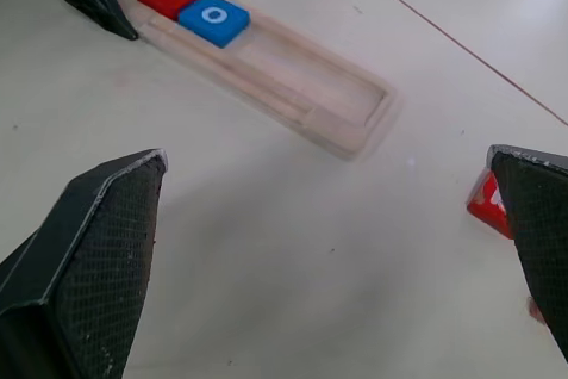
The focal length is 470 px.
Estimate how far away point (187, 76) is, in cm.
24.6
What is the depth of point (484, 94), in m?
0.27
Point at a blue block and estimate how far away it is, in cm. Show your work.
Pixel: (216, 19)
Opposite edges: (190, 4), (239, 32)
Apparent size = √((239 - 190)² + (32 - 4)²) = 56 px
Physical size ≈ 3.3 cm
Depth = focal length × physical size / apparent size = 470 × 3.3 / 56 = 27.7 cm
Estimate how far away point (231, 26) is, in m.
0.26
